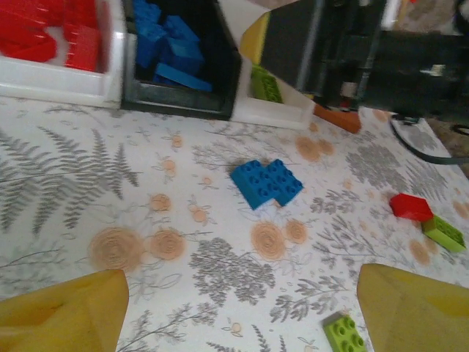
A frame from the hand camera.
> If the red studded plastic brick at (409,207) were dragged vertically to the bottom of the photo, would the bottom-right quarter contain it?
yes
> Should the camera pan right to bring the red studded plastic brick at (409,207) to the centre of the shot?
yes
> Taking x to grow rightward, would the offset dx = x_object - x_centre for the lime green lego at (437,229) be positive or negative?
positive
